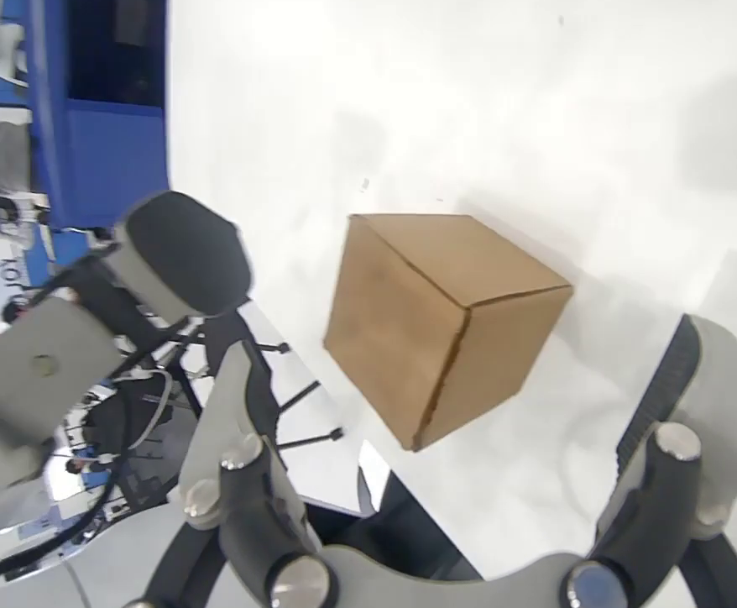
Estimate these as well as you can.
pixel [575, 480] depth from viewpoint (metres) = 0.20
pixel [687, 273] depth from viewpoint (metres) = 0.14
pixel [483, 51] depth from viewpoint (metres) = 0.20
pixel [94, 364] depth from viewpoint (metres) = 0.18
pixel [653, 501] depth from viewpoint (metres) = 0.06
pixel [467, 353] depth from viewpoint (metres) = 0.15
